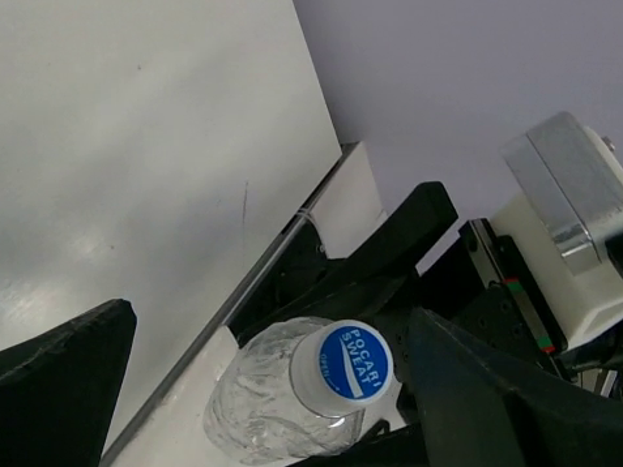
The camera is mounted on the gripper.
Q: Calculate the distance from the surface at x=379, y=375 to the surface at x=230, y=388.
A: 8.4 cm
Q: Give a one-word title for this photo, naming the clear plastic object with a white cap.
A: Bottle
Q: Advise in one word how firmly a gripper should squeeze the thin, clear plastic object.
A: Gently
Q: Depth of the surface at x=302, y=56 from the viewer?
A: 68.1 cm
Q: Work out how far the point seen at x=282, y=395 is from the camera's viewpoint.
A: 19.2 cm
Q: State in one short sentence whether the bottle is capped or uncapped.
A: The bottle is capped.
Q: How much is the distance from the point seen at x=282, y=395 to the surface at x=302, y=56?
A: 57.0 cm
